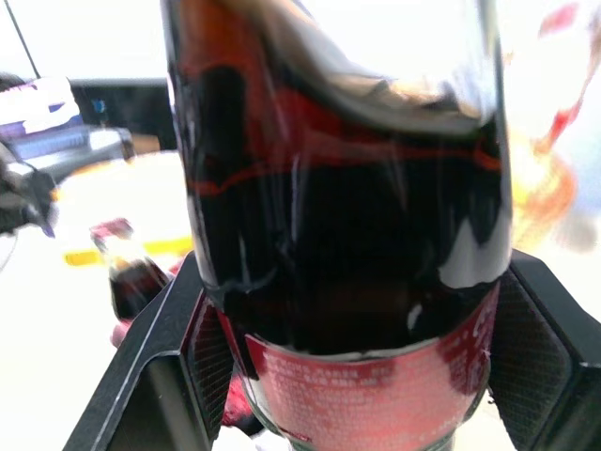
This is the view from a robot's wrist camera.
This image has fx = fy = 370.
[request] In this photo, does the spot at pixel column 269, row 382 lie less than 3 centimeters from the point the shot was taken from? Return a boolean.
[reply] false
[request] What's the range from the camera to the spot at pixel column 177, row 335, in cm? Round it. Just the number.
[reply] 6
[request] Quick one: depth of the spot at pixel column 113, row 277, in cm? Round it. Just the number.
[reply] 26
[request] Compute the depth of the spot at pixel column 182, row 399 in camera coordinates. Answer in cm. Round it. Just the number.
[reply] 6
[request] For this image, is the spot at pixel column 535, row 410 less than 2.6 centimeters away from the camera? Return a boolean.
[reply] false
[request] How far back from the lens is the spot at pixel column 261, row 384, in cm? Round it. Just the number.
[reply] 6
